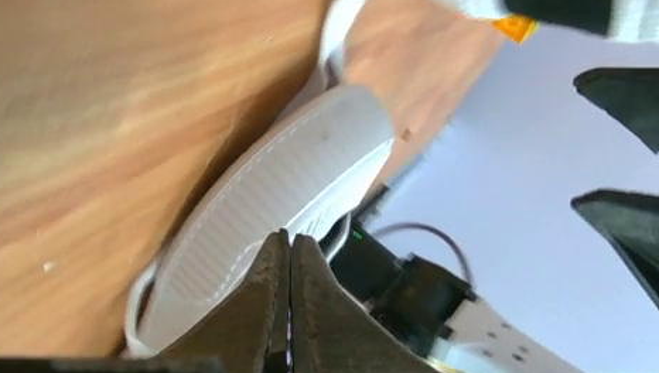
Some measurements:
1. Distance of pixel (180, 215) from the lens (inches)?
8.7 inches.
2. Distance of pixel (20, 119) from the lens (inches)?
4.4 inches.
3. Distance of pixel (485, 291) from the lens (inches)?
38.4 inches.
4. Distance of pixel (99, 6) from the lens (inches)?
4.3 inches.
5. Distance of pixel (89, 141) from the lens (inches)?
5.4 inches.
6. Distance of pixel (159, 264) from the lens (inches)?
9.4 inches.
